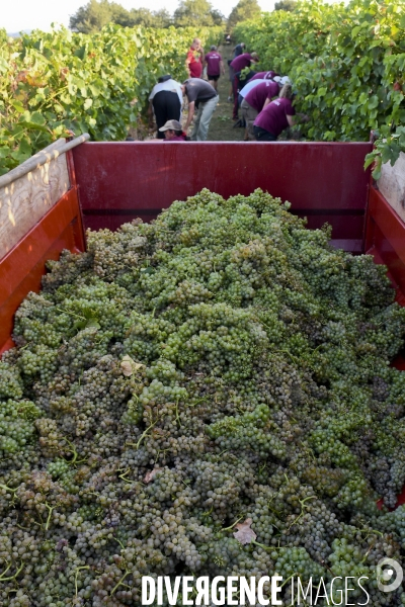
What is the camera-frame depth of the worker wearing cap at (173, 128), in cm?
640.6
